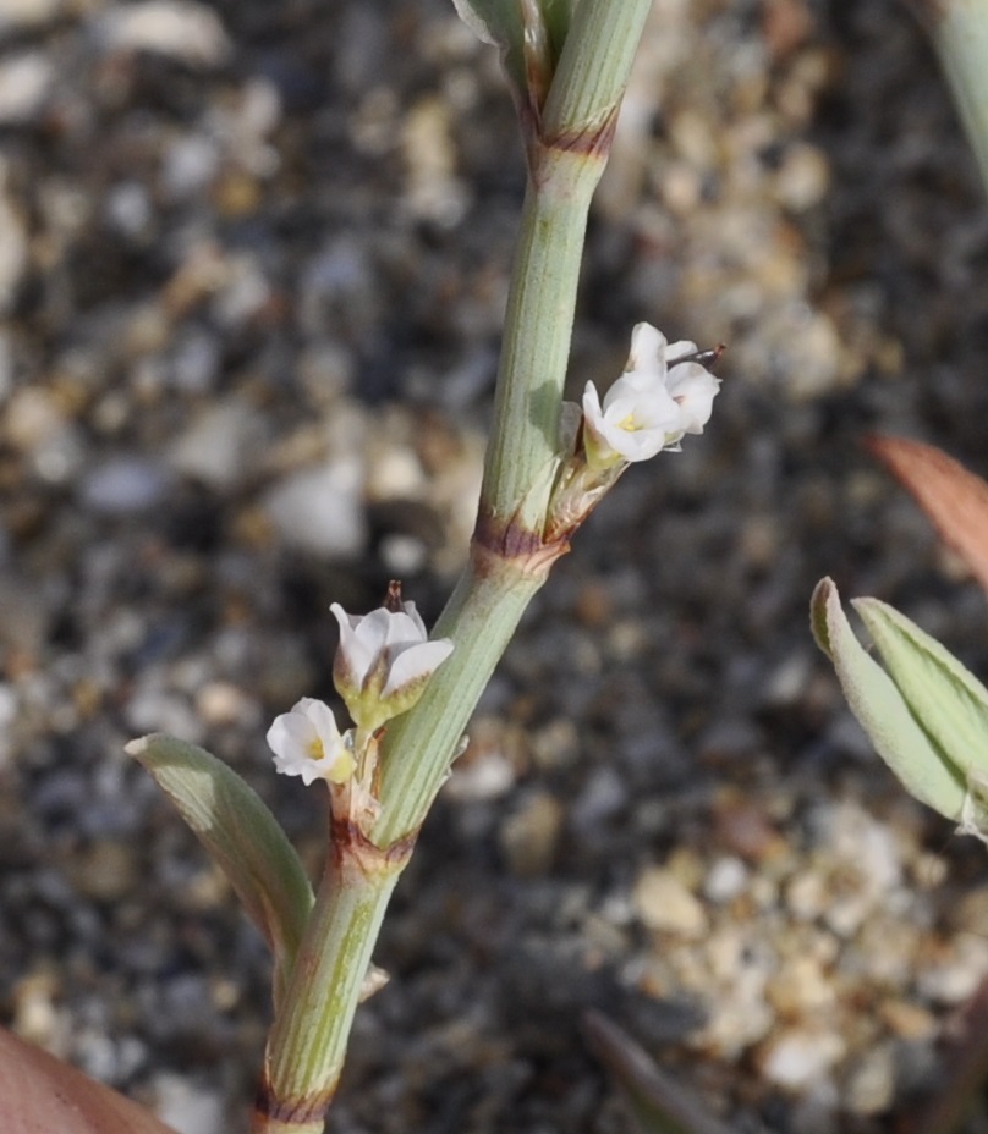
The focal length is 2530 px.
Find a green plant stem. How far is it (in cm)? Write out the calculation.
Position in the image: (537, 345)
Opposite edges: (505, 518), (571, 161)
Size in pixels = √((571 − 505)² + (518 − 161)²) = 363 px
Physical size ≈ 1.1 cm
Distance = focal length × physical size ÷ size in pixels = 2530 × 1.1 ÷ 363 = 7.7 cm
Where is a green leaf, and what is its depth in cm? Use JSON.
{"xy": [236, 841], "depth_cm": 8.5}
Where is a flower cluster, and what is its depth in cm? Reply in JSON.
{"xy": [366, 692], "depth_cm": 7.6}
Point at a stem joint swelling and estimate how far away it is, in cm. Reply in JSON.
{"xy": [512, 548], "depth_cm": 7.7}
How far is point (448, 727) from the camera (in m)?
0.078
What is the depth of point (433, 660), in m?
0.076
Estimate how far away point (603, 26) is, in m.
0.075
